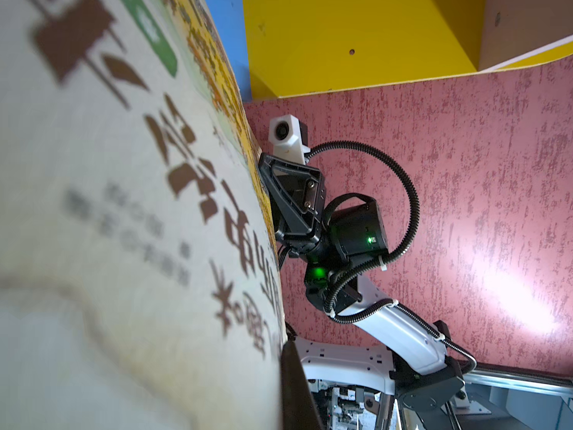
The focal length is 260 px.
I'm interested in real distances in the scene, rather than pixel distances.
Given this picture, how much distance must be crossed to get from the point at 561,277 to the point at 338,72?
0.796 meters

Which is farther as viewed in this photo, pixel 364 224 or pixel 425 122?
pixel 425 122

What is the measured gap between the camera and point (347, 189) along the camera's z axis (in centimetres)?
73.8

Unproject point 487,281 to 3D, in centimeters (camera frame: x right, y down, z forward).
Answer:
(54.2, 16.8, 73.1)

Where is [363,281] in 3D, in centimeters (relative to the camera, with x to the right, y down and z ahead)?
(11.5, 9.3, 40.0)

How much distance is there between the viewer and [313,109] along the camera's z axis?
69.9 cm

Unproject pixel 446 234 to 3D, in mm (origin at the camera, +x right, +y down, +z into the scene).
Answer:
(428, 48, 718)

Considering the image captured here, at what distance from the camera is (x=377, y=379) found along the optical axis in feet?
1.524

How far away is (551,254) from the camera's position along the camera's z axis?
67.7 centimetres

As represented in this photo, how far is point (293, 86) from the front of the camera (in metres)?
0.323

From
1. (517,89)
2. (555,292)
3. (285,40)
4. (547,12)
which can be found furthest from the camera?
(555,292)

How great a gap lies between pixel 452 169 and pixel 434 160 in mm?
47

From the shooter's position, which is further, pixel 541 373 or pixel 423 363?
pixel 541 373

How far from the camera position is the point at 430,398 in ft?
1.403

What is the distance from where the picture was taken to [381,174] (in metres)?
0.709

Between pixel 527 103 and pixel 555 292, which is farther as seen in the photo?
pixel 555 292

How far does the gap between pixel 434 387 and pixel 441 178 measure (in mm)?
460

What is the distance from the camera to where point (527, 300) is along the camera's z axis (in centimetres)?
72.3

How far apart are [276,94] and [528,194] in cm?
68.2

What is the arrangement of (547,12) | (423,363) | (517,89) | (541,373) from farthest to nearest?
(541,373)
(517,89)
(423,363)
(547,12)

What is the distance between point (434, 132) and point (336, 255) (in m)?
0.484

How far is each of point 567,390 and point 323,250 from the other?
0.898 meters

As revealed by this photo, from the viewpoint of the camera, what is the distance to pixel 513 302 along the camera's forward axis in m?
0.732
